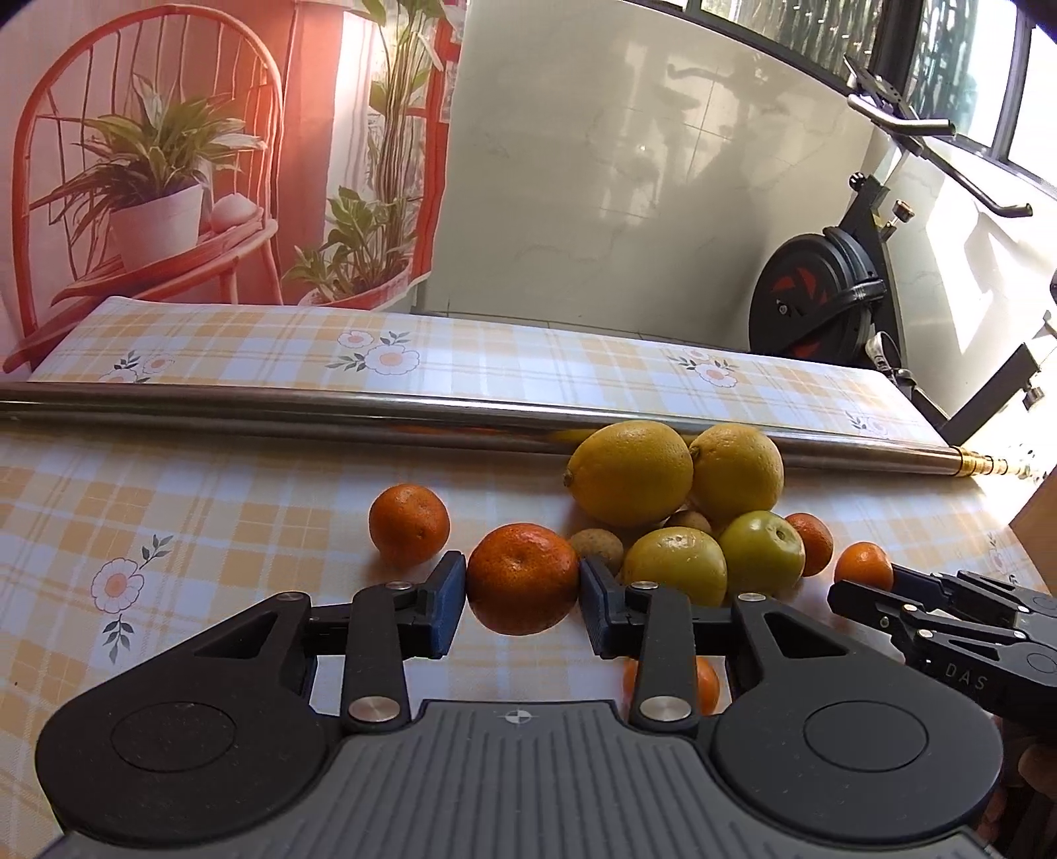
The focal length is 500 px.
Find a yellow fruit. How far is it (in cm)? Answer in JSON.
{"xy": [629, 475], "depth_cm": 22.7}
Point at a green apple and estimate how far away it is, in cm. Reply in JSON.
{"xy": [761, 547], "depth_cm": 20.9}
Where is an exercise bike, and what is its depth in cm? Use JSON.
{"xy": [824, 297], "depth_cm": 102.7}
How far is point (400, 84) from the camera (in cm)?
71.3
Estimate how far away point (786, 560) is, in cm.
20.7
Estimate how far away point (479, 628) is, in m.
0.199
